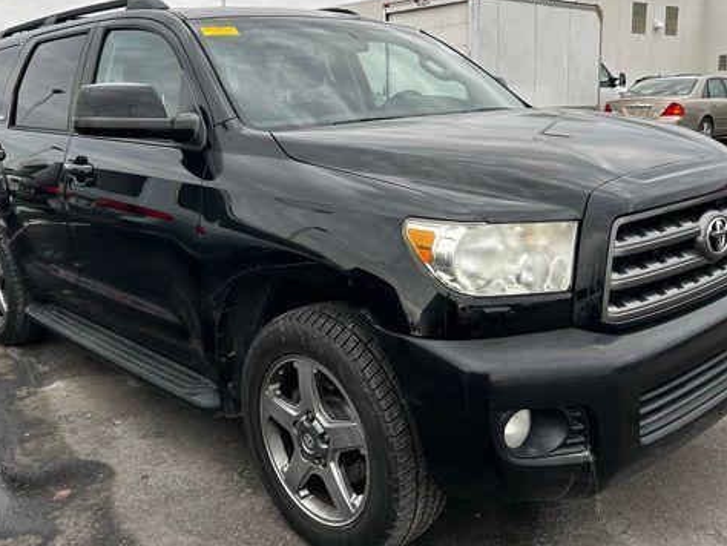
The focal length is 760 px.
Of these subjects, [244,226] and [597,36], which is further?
[597,36]

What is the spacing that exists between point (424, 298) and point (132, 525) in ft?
4.95

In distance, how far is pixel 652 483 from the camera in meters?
2.91

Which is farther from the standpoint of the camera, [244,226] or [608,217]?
[244,226]

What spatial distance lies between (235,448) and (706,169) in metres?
2.19

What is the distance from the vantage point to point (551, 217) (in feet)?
6.86

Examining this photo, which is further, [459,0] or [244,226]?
[459,0]

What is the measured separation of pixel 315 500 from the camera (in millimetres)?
2600

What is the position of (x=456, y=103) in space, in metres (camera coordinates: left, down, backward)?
(-0.42, -0.77, -3.46)

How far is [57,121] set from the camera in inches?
150

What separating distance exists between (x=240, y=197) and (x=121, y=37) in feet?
4.45

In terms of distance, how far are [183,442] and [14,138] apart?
2010 millimetres

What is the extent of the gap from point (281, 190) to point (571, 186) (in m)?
0.91

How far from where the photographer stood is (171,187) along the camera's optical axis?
2.91 meters

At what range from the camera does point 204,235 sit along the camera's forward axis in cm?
273

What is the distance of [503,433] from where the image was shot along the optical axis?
6.69 feet

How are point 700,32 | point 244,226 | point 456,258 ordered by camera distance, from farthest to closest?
point 700,32 > point 244,226 > point 456,258

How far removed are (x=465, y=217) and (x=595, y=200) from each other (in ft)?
1.24

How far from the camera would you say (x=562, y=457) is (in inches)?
81.7

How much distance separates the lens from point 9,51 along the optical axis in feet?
15.0

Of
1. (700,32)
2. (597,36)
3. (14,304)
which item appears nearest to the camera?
(14,304)

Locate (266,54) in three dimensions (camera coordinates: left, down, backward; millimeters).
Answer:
(403, -905, -3122)

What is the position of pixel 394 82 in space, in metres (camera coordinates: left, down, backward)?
(-0.14, -0.87, -3.46)
